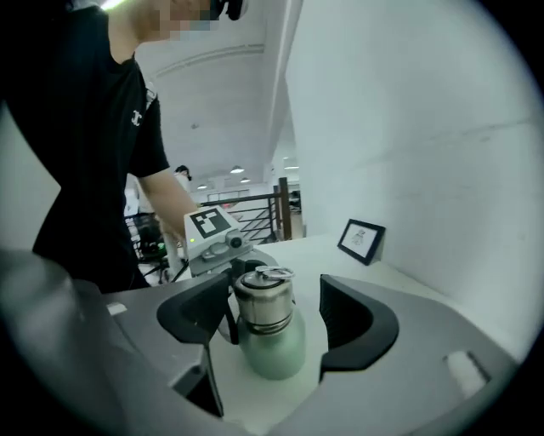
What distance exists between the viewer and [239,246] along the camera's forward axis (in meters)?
0.188

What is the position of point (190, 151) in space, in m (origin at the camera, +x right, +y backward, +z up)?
(-2.741, -3.619, 2.094)

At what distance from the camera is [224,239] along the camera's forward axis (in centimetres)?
18.2

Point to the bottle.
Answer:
[274,341]

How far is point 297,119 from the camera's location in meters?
0.778

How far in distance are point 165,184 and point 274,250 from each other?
421 millimetres

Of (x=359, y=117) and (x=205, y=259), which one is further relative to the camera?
(x=359, y=117)

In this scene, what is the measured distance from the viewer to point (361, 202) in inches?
14.09

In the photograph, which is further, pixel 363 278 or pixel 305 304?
pixel 363 278

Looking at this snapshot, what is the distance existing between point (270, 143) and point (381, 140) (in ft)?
8.495

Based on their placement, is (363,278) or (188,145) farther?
(188,145)

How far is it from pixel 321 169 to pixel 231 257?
0.585 meters

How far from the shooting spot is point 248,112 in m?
2.798

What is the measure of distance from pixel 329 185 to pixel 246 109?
134.08 inches

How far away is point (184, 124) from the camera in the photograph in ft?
8.463

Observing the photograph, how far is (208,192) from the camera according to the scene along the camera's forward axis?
487.3 cm

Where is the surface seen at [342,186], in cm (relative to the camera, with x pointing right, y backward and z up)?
(26.6, -44.8, 10.2)

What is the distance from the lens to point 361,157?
0.323m
